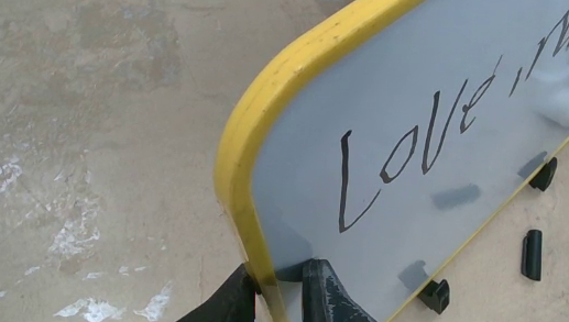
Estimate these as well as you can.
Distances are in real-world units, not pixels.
- What distance is there between pixel x=367, y=78 and pixel x=531, y=107? A rough figure will do.
- That's roughly 159 mm.
- depth of pixel x=98, y=158 relative to pixel x=441, y=163, how much more
A rough figure will do.
- 172 mm more distance.
- How much distance lies between pixel x=98, y=158 and pixel x=280, y=111, point to point? A rough figure will do.
- About 291 mm, straight-line.
- Give me the range from the camera to pixel x=20, y=108. A rough figure will do.
- That's 348 mm.
- What depth would a depth sensor at the camera report for pixel x=280, y=111? A rough figure will do.
- Maybe 86 mm.
- Estimate the camera's range to pixel x=67, y=182. A rough figure will do.
- I'd estimate 336 mm.
- In this picture, how far from the camera is pixel x=367, y=78? A rough figure will do.
- That's 100 mm.
